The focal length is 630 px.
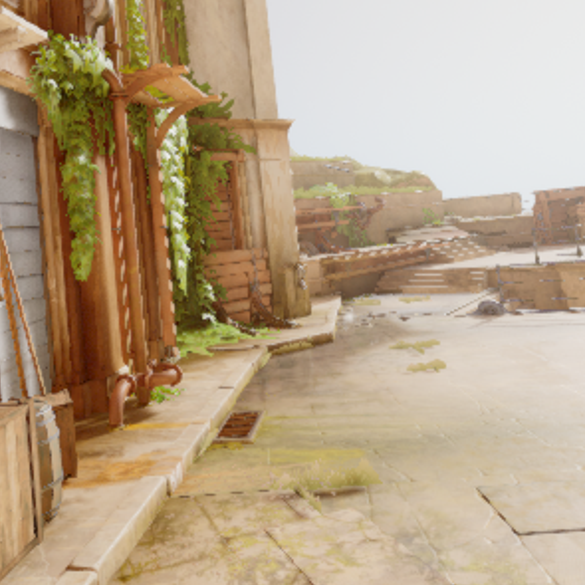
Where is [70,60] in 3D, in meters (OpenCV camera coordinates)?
(-2.73, -2.85, 7.16)

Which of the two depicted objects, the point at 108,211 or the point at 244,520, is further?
the point at 108,211

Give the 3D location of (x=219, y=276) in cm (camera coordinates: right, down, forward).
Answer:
(-163, -41, 1358)

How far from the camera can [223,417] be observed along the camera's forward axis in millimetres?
7873

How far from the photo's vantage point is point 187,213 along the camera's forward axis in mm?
12940

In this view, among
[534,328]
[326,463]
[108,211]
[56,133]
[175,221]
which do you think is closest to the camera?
[326,463]

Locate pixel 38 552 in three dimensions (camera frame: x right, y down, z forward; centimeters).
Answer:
(-177, 175, 452)

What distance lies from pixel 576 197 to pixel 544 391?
67.2ft

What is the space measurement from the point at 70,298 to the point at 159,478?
9.71 feet

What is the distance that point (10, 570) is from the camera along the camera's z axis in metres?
4.28

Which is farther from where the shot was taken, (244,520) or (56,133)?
(56,133)

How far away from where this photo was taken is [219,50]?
13.7 metres

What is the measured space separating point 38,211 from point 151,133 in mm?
3702

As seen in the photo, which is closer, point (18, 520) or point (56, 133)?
point (18, 520)

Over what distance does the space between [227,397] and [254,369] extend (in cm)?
199

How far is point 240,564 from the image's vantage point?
15.1ft

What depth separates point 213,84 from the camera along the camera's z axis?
534 inches

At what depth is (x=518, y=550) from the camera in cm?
468

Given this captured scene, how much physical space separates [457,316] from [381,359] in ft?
13.9

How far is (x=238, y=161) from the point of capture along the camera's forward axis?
545 inches

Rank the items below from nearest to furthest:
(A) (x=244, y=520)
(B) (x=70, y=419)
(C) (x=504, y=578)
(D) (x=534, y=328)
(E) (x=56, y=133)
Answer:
(C) (x=504, y=578)
(A) (x=244, y=520)
(B) (x=70, y=419)
(E) (x=56, y=133)
(D) (x=534, y=328)

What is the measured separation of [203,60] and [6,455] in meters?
11.0

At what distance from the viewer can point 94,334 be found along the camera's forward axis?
7.88 m
